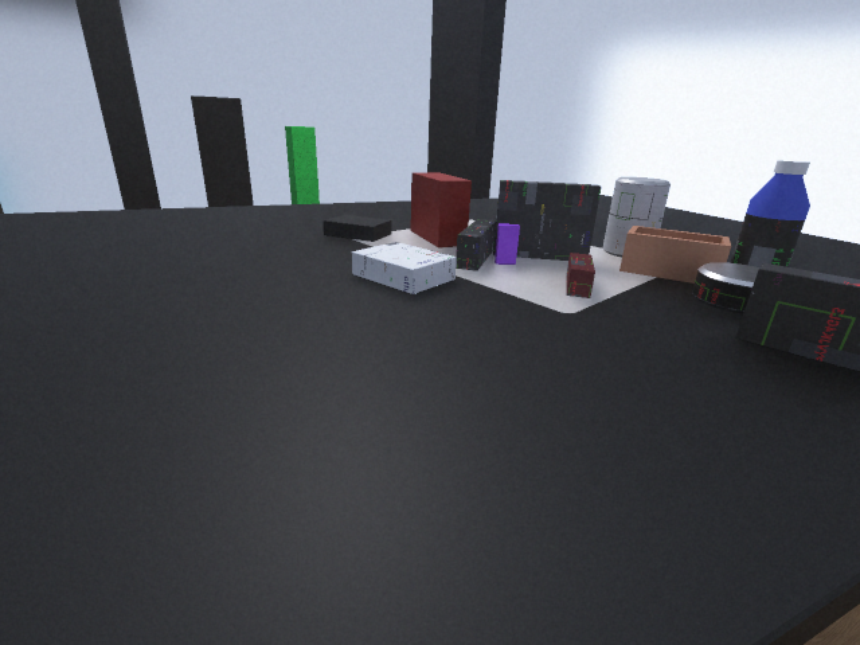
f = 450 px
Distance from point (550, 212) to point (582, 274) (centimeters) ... 16 cm
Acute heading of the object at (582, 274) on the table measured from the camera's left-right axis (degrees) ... 74 deg
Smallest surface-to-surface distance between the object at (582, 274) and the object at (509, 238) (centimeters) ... 7 cm
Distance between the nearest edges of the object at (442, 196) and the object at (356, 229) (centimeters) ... 4 cm
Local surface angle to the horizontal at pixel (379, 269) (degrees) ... 90 deg
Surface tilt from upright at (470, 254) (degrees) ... 1 deg
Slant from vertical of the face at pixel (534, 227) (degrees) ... 0 deg
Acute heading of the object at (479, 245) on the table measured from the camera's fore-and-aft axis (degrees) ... 17 deg
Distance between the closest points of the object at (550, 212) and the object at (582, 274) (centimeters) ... 8 cm
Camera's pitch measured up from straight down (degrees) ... 66 deg
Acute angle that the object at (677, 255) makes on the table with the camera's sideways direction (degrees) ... 30 deg
